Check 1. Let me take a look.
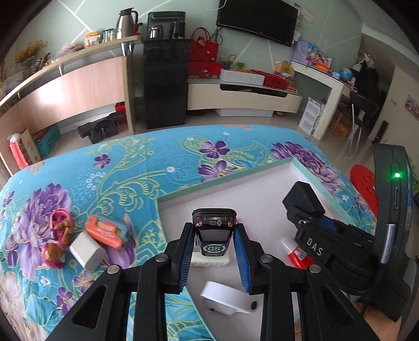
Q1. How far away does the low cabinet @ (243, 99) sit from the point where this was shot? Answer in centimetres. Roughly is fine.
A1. Around 136 cm.

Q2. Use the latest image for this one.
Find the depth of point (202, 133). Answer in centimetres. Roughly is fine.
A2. Around 39 cm.

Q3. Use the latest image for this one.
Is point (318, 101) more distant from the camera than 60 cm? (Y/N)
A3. Y.

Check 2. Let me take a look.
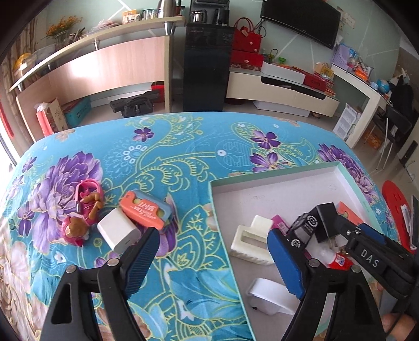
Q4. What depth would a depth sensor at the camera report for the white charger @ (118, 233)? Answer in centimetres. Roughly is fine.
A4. Around 16 cm.

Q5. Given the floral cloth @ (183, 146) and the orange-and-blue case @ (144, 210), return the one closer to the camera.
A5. The orange-and-blue case.

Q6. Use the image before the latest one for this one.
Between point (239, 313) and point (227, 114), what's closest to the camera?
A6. Point (239, 313).

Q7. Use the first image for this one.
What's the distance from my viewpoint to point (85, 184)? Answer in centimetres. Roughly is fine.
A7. Around 25 cm.

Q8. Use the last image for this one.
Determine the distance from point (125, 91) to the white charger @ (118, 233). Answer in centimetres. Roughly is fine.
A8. Around 157 cm.

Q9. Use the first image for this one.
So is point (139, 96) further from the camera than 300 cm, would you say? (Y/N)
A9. N.

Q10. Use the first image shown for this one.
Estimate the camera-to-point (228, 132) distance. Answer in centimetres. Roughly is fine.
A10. Around 40 cm.

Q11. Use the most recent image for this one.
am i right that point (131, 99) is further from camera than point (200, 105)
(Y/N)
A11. N.

